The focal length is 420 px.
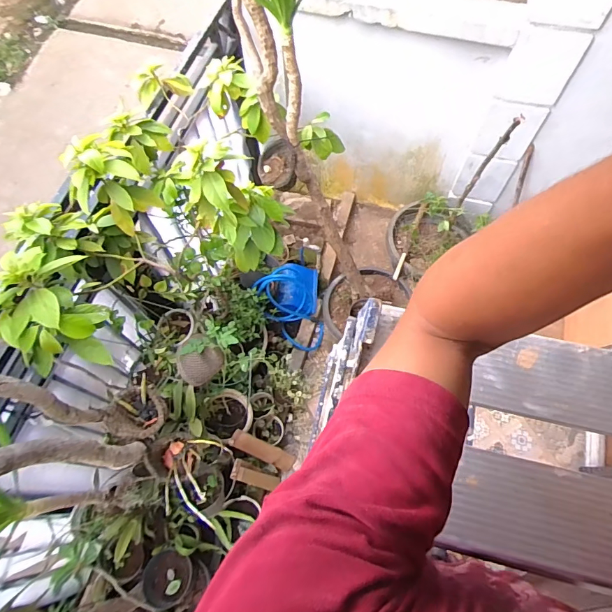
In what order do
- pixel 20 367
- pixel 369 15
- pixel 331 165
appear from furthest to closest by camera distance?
pixel 331 165 → pixel 369 15 → pixel 20 367

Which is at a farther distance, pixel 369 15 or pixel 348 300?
pixel 348 300

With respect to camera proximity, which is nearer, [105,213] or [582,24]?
[105,213]

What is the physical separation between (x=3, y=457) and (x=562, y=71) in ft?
7.407

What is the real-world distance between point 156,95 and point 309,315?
4.523 ft

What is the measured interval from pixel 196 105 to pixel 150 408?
117.5cm

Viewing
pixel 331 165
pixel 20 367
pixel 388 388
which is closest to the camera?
pixel 388 388

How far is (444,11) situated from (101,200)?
60.90 inches

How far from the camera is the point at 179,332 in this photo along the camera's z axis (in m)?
1.884

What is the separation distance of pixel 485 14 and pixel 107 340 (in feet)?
6.434

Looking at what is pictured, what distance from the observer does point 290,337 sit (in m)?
2.467

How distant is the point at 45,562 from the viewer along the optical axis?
1.549m

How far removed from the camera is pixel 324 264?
2.662 m

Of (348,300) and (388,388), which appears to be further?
(348,300)

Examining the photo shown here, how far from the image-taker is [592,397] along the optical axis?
38.5 centimetres

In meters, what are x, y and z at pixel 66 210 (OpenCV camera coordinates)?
(-0.677, -0.270, 1.177)

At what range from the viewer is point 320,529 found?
196 mm

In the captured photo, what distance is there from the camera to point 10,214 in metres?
1.042

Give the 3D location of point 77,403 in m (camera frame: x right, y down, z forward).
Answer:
(-0.786, 0.335, 1.429)

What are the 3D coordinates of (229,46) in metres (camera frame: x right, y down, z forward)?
(-0.342, -1.159, 1.858)

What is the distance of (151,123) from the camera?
142.1cm

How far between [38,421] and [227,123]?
4.982 feet

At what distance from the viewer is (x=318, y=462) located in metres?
0.237
